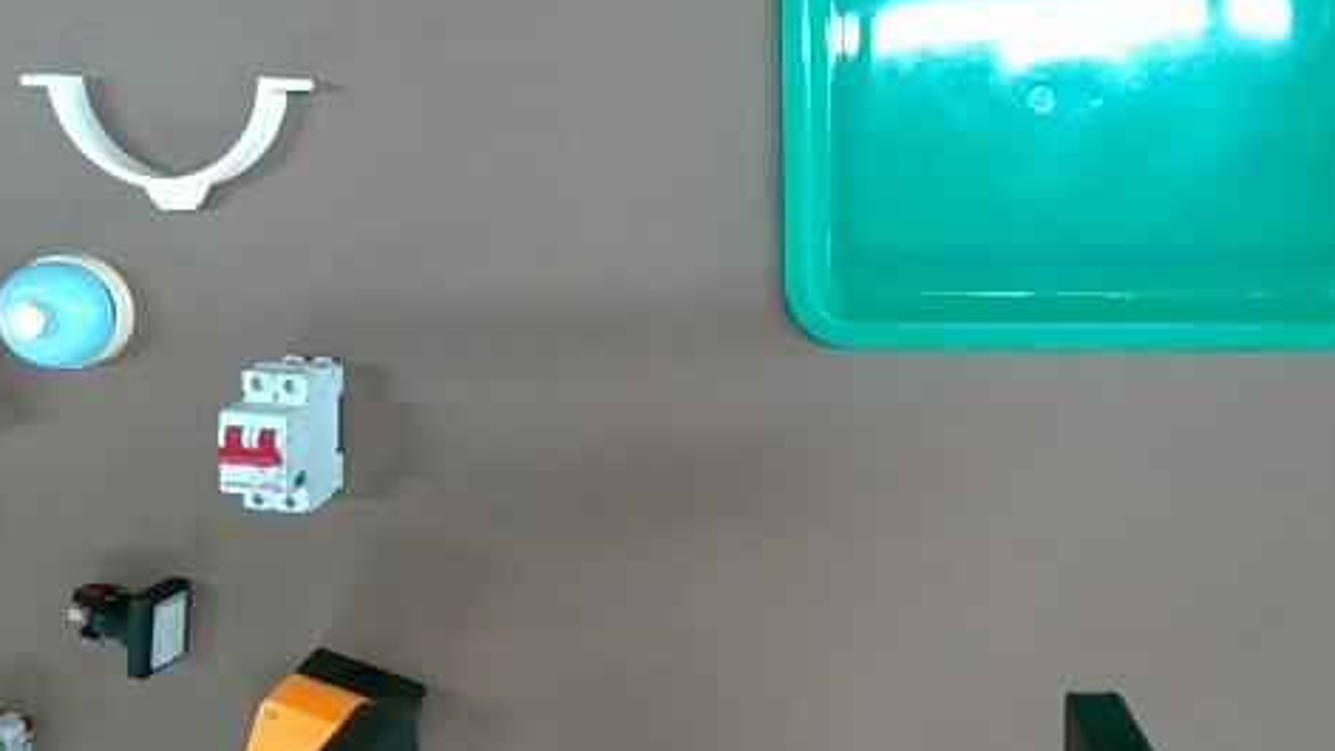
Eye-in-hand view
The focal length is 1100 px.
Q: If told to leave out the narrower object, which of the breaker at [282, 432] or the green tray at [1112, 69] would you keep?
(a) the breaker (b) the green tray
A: (b)
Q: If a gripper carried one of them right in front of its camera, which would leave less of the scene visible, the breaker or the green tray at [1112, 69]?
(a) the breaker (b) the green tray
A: (b)
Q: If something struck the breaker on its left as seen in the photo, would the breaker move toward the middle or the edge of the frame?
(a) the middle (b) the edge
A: (a)
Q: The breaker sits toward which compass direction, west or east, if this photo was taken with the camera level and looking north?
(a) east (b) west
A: (b)
